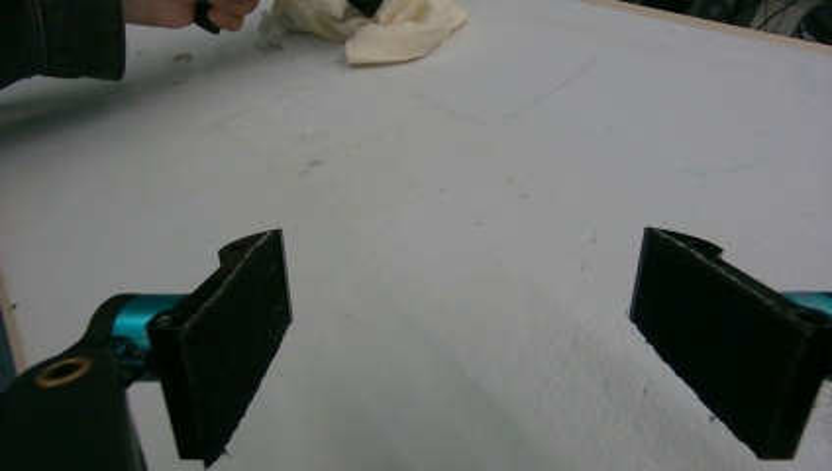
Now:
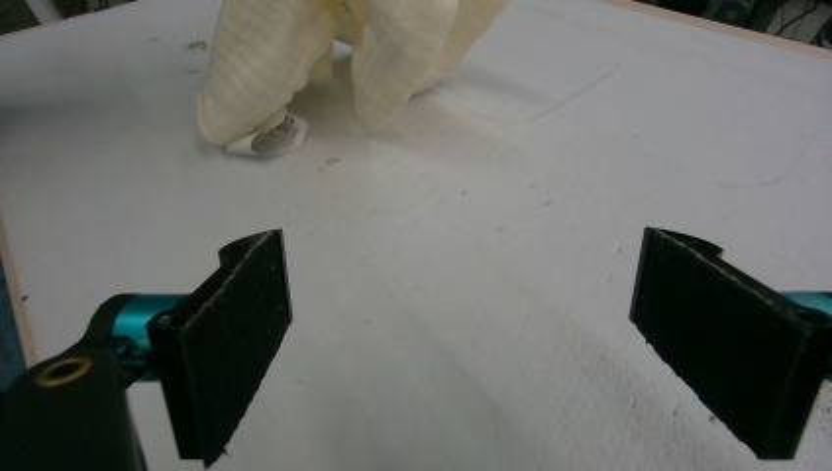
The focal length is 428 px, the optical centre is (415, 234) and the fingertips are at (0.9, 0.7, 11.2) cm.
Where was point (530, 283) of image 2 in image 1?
[506, 273]
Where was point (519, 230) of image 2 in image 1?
[495, 223]
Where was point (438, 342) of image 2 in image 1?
[416, 333]
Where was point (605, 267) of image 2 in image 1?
[579, 255]
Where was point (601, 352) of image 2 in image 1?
[573, 336]
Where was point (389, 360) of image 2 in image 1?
[369, 352]
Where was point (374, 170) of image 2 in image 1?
[355, 171]
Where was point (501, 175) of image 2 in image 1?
[478, 171]
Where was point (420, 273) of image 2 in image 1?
[399, 268]
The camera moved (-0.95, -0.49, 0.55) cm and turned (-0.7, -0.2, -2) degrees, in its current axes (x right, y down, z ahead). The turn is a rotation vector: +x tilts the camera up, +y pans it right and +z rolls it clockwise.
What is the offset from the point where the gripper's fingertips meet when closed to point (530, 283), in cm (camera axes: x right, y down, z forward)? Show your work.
Match in image 1: (506, 273)
Lens distortion: small
With the camera's turn undone = (506, 273) rotated by (0.7, 0.2, 2) degrees = (506, 271)
Parallax in x = 506 - 530 = -24 px
Pixels from centre = 506 - 415 = 91 px
Depth = (focal length * move right - pixels from centre * move ahead) / parallax = (428 * (-0.95) - 91 * 0.55) / (-24) = (-406.6 - 50.05) / (-24) = -456.65 / (-24) = 19.0 cm
Right of the camera = (x - centre x) * depth / focal length = (530 - 415) * 19.0 / 428 = 5.1 cm
Down from the camera = (y - centre y) * depth / focal length = (283 - 234) * 19.0 / 428 = 2.2 cm
From the fingertips = (right, down, depth) - fingertips = (5.1, 2.2, 19.0) - (0.9, 0.7, 11.2) = (4.2, 1.5, 7.8) cm
Would closing now pinch that exact spot? no
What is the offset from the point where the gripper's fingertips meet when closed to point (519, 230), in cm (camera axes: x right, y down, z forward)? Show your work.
Match in image 1: (495, 223)
Lens distortion: small
With the camera's turn undone = (495, 223) rotated by (0.7, 0.2, 2) degrees = (497, 221)
Parallax in x = 497 - 519 = -22 px
Pixels from centre = 497 - 415 = 82 px
Depth = (focal length * move right - pixels from centre * move ahead) / parallax = (428 * (-0.95) - 82 * 0.55) / (-22) = (-406.6 - 45.1) / (-22) = -451.7 / (-22) = 20.5 cm
Right of the camera = (x - centre x) * depth / focal length = (519 - 415) * 20.5 / 428 = 5.0 cm
Down from the camera = (y - centre y) * depth / focal length = (230 - 234) * 20.5 / 428 = -0.2 cm
From the fingertips = (right, down, depth) - fingertips = (5.0, -0.2, 20.5) - (0.9, 0.7, 11.2) = (4.1, -0.9, 9.3) cm
Would closing now pinch that exact spot? no
